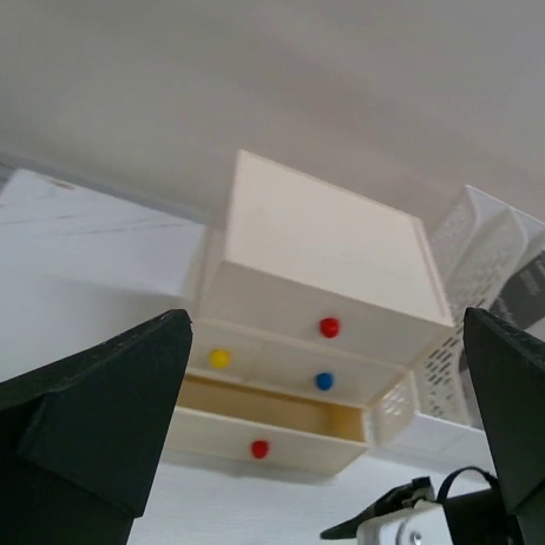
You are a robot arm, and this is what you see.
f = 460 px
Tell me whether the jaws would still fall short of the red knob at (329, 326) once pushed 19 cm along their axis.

Nope.

